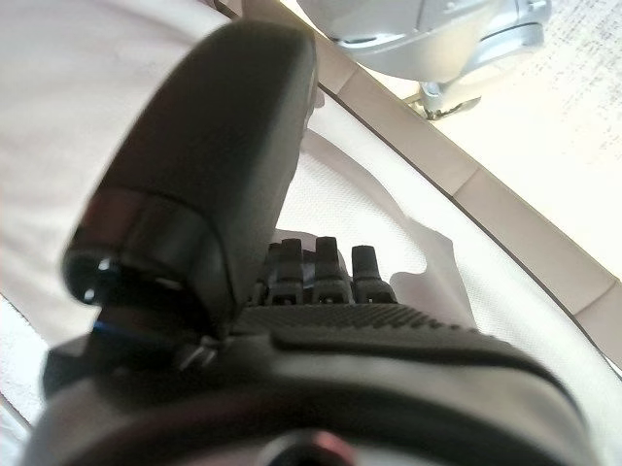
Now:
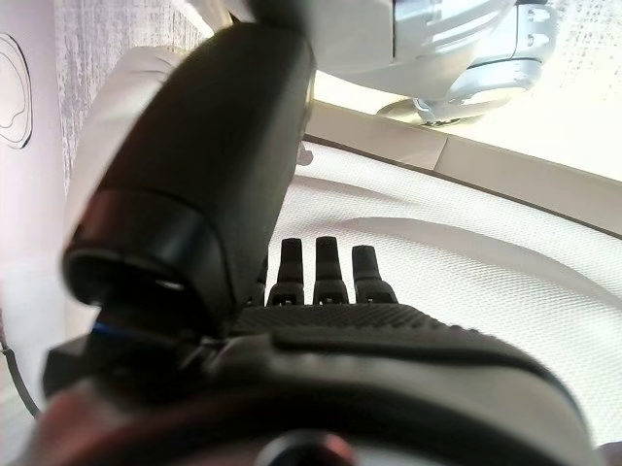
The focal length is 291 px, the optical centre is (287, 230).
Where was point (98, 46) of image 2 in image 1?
out of view
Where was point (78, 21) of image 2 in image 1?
out of view
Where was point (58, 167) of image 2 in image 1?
out of view
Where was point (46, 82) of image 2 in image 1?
out of view
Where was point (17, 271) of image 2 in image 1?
out of view
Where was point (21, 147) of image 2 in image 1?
out of view
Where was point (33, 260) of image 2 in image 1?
out of view
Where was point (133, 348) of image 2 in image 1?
on the gripper
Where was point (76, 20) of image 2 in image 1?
out of view
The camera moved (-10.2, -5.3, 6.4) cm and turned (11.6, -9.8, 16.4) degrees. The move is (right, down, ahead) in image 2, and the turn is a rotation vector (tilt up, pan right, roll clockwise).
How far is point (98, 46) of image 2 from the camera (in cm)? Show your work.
Same point in image 1: out of view, so can't triangulate
Estimated depth ≈ 110.2 cm
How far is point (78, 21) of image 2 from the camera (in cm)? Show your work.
Same point in image 1: out of view, so can't triangulate
Estimated depth ≈ 111.6 cm
